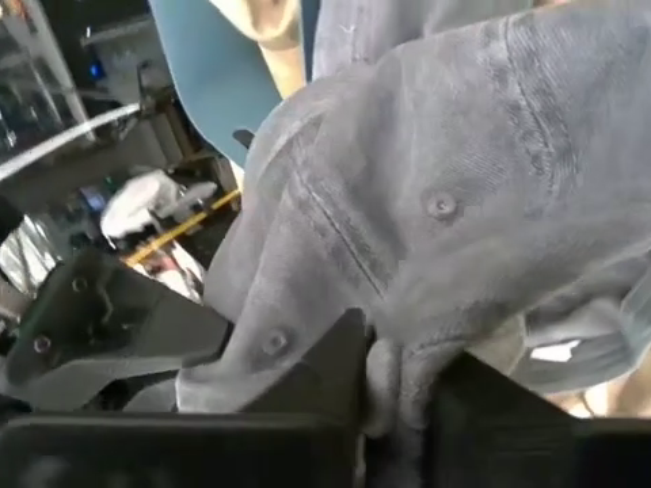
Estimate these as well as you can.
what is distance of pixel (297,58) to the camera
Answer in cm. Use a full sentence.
Pixel (297,58) is at a depth of 40.8 cm.

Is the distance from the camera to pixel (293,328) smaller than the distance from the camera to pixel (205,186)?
yes

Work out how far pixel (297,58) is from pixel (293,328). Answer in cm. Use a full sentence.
The actual distance between pixel (297,58) and pixel (293,328) is close to 34.4 cm.

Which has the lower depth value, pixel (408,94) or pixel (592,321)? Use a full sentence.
Of pixel (408,94) and pixel (592,321), the camera is closer to pixel (408,94).

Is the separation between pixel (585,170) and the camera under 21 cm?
yes

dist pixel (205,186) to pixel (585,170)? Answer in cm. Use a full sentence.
Between pixel (205,186) and pixel (585,170), the distance is 299.6 cm.

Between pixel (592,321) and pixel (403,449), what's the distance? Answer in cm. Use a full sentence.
distance from pixel (592,321) to pixel (403,449) is roughly 27.7 cm

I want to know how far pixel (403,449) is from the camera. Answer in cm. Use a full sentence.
Seen from the camera, pixel (403,449) lies at a depth of 7.8 cm.

